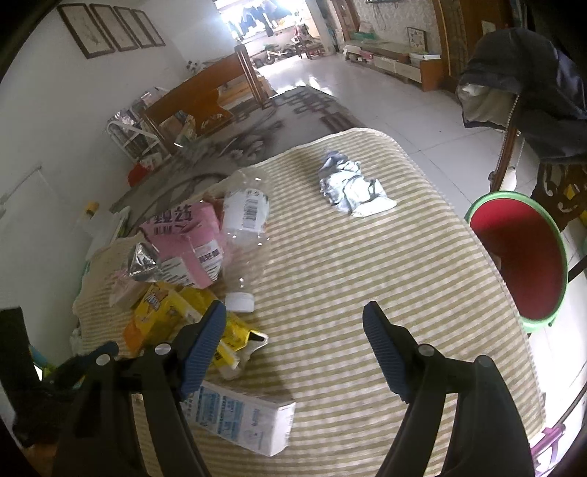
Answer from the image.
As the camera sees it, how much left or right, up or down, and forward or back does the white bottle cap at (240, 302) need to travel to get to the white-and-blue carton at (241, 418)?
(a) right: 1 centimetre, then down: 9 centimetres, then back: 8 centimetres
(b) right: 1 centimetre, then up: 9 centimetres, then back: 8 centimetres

a

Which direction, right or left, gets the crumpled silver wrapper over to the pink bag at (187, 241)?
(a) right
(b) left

b

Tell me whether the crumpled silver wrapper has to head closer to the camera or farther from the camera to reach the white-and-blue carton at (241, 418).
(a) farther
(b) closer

b

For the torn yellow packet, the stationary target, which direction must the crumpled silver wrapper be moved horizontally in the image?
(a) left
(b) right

a

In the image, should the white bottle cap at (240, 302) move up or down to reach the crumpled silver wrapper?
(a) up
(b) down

a

